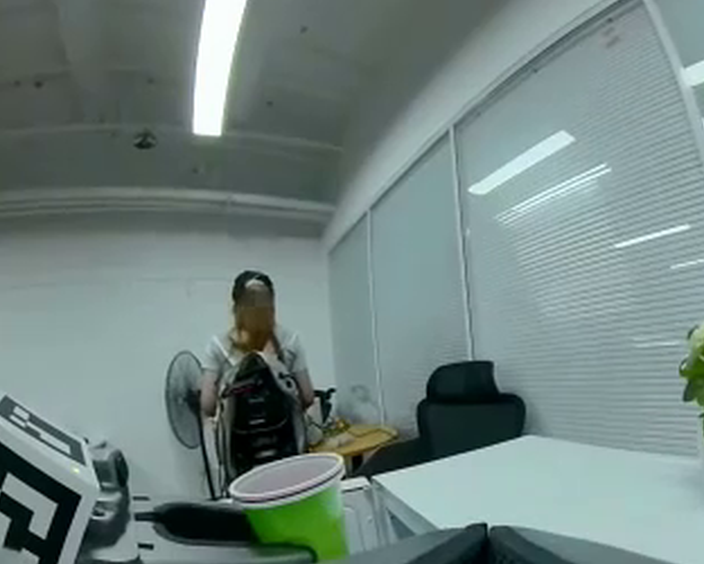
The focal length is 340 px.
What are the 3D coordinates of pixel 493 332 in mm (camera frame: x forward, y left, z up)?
(1383, -603, -212)

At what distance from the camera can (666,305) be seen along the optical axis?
681 millimetres

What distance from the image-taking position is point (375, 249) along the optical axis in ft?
8.690

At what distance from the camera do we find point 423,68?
2188mm

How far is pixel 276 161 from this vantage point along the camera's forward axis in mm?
3864

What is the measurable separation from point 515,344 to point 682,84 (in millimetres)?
1117

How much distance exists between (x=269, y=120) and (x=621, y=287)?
366.7 cm

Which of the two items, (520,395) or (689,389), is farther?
(520,395)

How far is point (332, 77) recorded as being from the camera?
3086 mm

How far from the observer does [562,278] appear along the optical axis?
105.4 cm

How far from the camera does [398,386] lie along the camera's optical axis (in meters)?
2.215

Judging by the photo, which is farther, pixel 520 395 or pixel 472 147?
pixel 472 147

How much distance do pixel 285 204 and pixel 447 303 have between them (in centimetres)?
222.5

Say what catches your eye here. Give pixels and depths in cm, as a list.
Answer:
- cup (294, 504): 17.2 cm

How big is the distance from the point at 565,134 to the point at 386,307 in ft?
5.275

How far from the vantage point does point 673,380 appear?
628 mm

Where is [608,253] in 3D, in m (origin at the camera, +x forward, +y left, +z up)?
(0.890, -0.796, 0.126)
